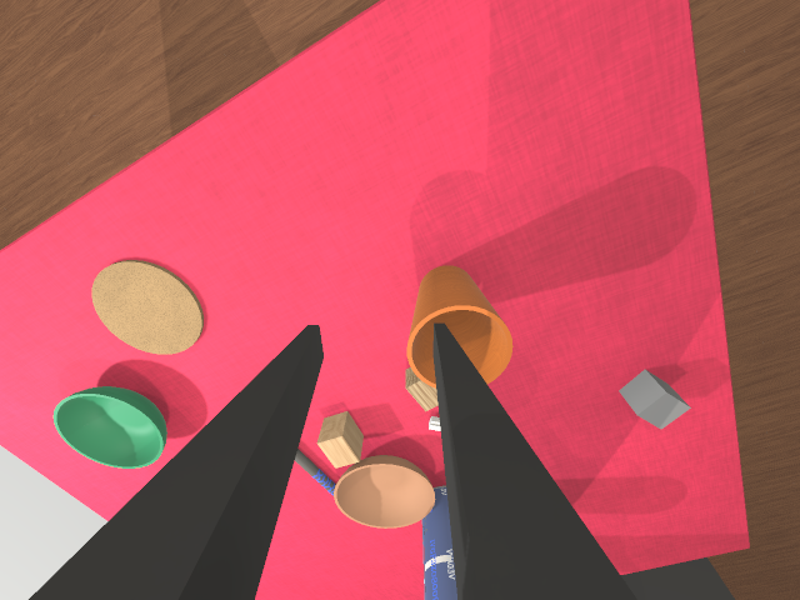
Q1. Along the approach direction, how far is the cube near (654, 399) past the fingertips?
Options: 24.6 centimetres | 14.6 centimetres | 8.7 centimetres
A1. 14.6 centimetres

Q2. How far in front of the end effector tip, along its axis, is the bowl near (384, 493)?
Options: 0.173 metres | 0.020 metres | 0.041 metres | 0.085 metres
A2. 0.173 metres

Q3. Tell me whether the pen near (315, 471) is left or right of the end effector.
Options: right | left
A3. left

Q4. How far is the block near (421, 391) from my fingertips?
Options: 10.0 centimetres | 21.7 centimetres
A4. 21.7 centimetres

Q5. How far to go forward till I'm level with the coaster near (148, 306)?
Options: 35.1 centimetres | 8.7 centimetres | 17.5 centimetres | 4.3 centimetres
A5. 17.5 centimetres

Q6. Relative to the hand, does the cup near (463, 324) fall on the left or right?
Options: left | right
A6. right

